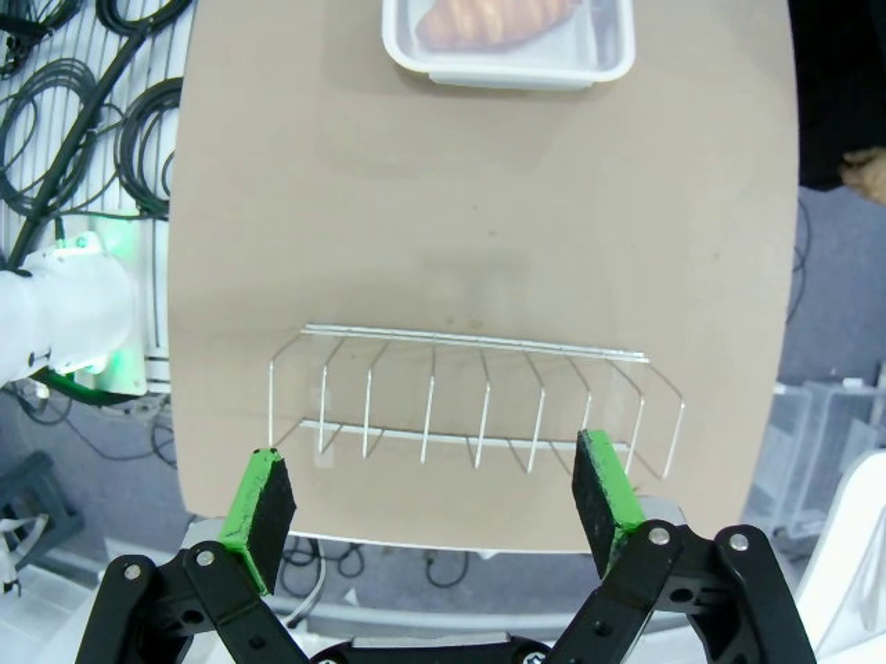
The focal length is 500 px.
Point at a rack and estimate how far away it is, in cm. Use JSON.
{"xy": [374, 386], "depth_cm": 43.6}
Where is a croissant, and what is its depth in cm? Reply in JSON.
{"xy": [457, 24], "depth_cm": 38.2}
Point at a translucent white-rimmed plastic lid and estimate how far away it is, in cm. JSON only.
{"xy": [589, 49], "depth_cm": 38.0}
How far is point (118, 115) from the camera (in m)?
0.47
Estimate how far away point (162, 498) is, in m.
1.51
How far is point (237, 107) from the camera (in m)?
0.39
